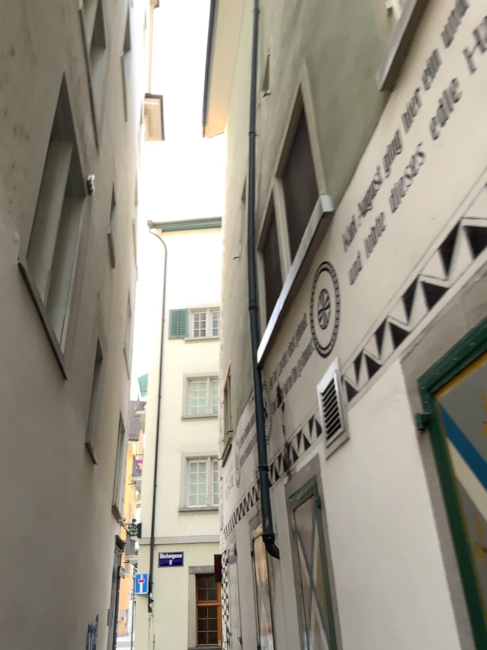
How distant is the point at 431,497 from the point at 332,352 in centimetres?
159

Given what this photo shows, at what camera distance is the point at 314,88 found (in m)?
4.01

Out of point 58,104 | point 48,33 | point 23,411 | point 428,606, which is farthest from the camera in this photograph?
point 58,104

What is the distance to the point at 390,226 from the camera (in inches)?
111

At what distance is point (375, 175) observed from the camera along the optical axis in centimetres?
305

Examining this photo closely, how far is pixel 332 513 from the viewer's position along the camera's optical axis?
372cm

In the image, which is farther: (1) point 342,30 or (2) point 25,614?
(2) point 25,614

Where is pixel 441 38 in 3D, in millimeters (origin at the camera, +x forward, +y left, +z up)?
(2314, -836, 1210)

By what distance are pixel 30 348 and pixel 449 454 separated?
104 inches

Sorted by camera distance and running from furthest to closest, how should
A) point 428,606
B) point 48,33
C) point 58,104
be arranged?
point 58,104 → point 48,33 → point 428,606

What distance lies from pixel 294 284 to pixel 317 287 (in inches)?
27.8

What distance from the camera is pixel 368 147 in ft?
10.2

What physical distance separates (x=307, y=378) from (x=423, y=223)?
2.19 metres

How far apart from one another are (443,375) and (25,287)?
2608 millimetres

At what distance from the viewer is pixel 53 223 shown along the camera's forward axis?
4.72 m

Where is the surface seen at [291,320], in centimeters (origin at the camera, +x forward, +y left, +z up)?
(493, -43, 3)

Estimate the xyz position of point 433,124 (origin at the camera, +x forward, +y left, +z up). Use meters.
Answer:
(2.37, -0.82, 0.86)

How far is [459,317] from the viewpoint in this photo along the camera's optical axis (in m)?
2.12

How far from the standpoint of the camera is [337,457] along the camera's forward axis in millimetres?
3660

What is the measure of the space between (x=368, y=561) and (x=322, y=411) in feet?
3.66

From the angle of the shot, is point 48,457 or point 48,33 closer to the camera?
point 48,33

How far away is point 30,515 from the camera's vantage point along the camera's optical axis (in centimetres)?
402
